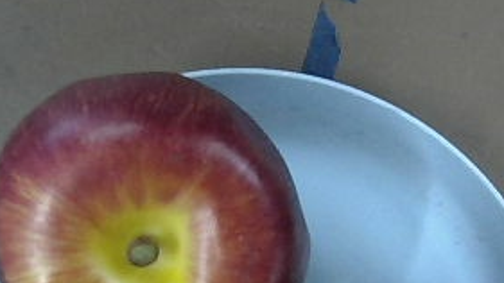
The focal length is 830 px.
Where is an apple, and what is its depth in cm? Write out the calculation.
Location: (151, 231)
Edge pixels: (1, 279), (286, 165)
Span in pixels = √((286 − 1)² + (279 − 165)²) = 307 px
True span ≈ 6.8 cm
Distance from the camera = focal length × true span ÷ span in pixels = 830 × 6.8 ÷ 307 = 18.4 cm
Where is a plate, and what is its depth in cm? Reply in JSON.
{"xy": [422, 249], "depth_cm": 24.1}
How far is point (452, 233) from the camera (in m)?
0.24
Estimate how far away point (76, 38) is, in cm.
24.5
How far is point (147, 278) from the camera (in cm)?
17.8
